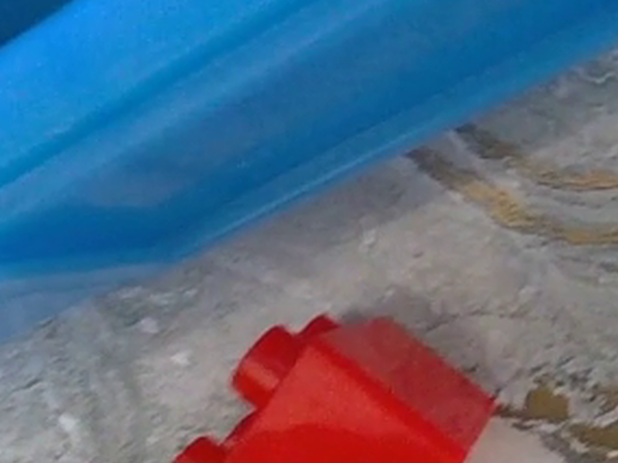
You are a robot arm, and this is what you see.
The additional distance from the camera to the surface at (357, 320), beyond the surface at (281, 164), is 28 mm.
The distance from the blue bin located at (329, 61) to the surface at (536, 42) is 27 mm.
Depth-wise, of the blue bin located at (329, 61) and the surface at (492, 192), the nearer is the blue bin located at (329, 61).
